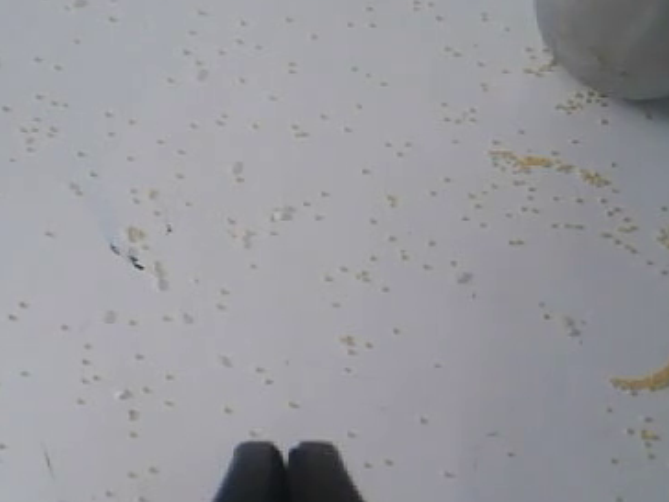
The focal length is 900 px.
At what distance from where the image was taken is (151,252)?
0.292 metres

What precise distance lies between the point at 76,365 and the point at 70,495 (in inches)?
1.56

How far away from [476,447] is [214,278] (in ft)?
0.320

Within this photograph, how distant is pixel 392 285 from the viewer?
29.5 centimetres

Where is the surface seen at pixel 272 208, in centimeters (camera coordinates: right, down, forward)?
(-2.1, -1.4, 30.0)

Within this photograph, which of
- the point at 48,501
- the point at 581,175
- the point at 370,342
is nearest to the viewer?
the point at 48,501

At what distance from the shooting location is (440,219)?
304 millimetres

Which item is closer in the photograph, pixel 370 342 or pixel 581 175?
pixel 370 342

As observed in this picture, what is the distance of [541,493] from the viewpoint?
277mm

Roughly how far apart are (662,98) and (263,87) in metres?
0.138

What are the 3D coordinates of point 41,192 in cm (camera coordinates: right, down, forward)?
(-9.7, -2.0, 29.5)

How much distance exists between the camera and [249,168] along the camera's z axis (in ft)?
0.999

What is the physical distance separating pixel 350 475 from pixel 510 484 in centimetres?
4.8

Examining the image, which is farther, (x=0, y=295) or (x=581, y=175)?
(x=581, y=175)

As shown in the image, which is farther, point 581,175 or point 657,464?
point 581,175

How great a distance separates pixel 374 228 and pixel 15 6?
0.494 ft

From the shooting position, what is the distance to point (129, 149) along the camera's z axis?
11.94 inches

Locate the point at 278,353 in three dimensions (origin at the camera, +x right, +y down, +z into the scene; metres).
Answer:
(-0.018, 0.033, 0.284)

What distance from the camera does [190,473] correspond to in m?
0.270

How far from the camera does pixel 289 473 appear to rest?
0.105m

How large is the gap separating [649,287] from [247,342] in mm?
131

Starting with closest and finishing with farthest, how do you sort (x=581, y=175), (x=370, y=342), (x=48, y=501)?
1. (x=48, y=501)
2. (x=370, y=342)
3. (x=581, y=175)

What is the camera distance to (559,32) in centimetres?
30.4
